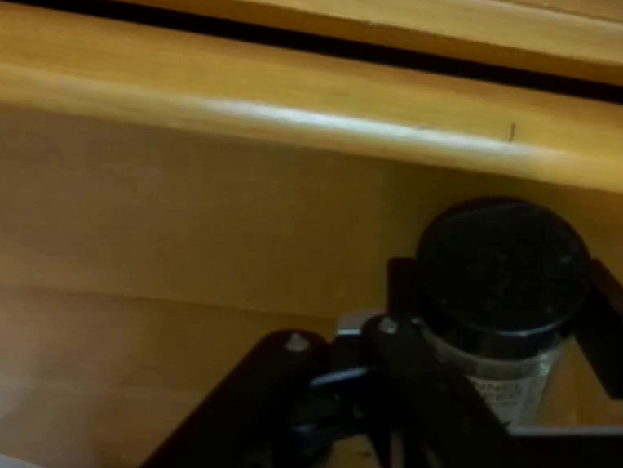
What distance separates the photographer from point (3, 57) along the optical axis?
0.528ft

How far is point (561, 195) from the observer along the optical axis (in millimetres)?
165

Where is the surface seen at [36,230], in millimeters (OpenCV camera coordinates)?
(-83, -1, 197)

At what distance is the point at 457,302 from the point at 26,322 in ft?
0.562

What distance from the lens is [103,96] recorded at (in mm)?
161

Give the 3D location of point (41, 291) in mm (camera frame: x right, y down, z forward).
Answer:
(-92, 20, 223)

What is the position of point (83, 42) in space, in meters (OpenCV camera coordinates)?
(-0.060, -0.051, 0.167)

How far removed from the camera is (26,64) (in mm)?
161

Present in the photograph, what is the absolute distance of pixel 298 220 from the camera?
18.2cm

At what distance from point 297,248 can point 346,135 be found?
0.152ft

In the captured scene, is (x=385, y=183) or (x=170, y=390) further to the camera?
(x=170, y=390)

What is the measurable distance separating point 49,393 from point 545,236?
230mm

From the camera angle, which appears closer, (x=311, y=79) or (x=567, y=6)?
(x=311, y=79)

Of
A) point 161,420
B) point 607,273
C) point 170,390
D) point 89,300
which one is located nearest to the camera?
point 607,273

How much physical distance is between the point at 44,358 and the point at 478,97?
0.655 feet

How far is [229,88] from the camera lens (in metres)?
0.163

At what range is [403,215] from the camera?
177mm

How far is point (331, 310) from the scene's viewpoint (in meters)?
0.217

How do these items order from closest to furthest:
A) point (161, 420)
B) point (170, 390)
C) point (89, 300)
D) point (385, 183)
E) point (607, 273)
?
point (607, 273)
point (385, 183)
point (89, 300)
point (170, 390)
point (161, 420)

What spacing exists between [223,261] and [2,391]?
0.481 ft

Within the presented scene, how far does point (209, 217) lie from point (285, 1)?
0.118 meters

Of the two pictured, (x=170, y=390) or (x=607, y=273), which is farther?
(x=170, y=390)

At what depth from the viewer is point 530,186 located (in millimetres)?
163
